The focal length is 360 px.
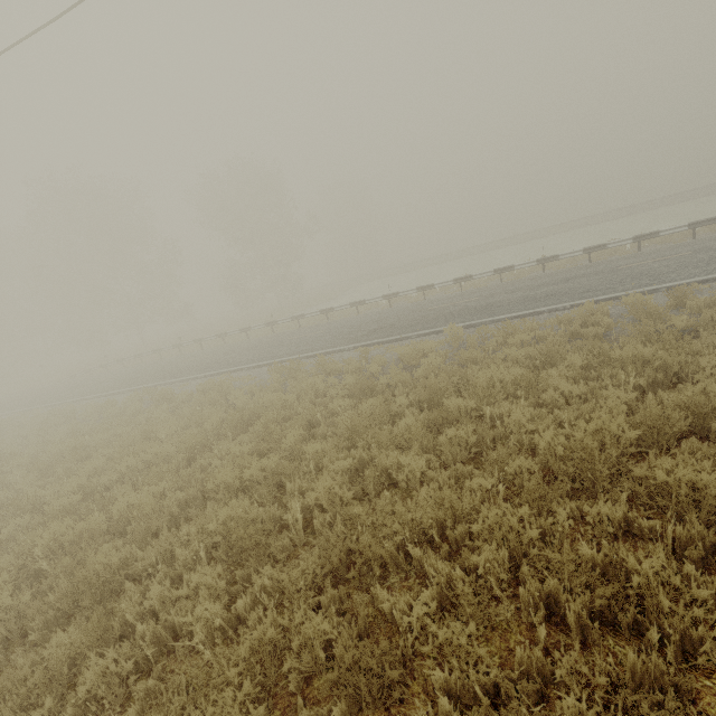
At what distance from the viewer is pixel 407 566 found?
405 cm

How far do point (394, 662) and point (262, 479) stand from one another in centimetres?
369

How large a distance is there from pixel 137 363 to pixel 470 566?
3199 cm

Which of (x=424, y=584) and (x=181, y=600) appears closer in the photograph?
(x=424, y=584)

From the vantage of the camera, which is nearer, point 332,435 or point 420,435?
point 420,435

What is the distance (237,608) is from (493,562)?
2.74 m

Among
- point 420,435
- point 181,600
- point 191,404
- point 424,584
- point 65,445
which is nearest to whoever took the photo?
point 424,584

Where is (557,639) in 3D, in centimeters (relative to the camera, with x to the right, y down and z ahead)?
(168, 237, 302)

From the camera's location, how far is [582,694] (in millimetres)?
2543

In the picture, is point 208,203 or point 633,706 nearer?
point 633,706

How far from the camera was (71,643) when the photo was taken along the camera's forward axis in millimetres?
4070

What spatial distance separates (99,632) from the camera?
3.79 metres

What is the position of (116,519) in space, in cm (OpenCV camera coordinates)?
(-421, 282, 625)

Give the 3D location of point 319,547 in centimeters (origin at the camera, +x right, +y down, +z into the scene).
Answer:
(-51, 248, 469)

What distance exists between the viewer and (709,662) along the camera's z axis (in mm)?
2621

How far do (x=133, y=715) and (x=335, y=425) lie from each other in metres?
5.37

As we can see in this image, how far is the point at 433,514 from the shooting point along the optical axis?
4262 mm

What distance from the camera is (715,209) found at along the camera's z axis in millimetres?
29766

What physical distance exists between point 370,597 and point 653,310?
860 cm

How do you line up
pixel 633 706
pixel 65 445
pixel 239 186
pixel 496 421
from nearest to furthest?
pixel 633 706 → pixel 496 421 → pixel 65 445 → pixel 239 186

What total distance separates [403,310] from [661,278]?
384 inches

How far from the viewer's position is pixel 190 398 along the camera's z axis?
13055 mm
